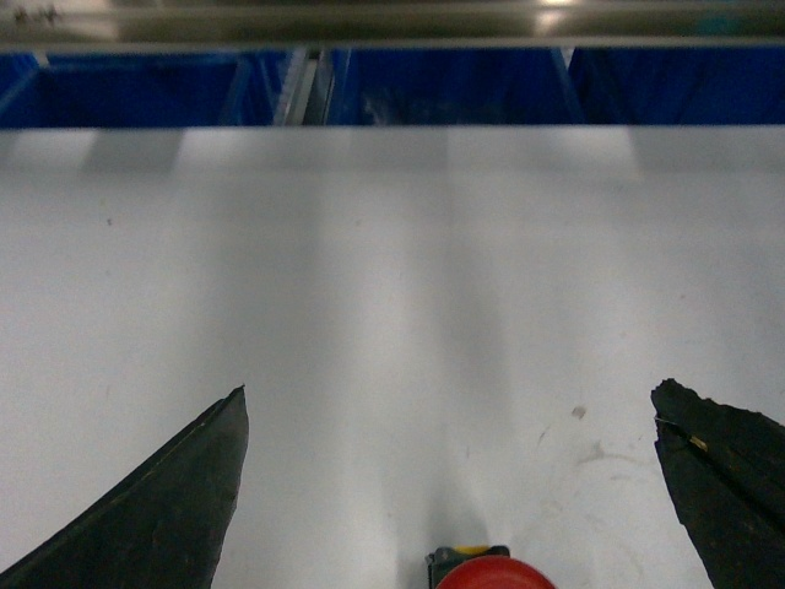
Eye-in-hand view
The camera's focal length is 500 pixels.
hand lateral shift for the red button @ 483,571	Right by 0.4 in.
